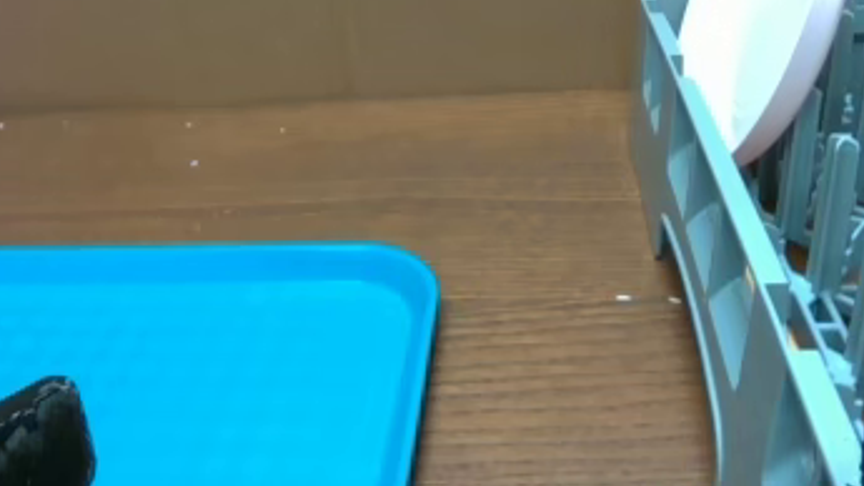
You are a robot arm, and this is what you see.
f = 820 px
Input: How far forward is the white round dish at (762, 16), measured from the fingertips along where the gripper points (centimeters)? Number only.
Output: 36.6
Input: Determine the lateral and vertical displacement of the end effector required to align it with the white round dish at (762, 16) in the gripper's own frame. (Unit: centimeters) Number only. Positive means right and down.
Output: 15.8, 6.0
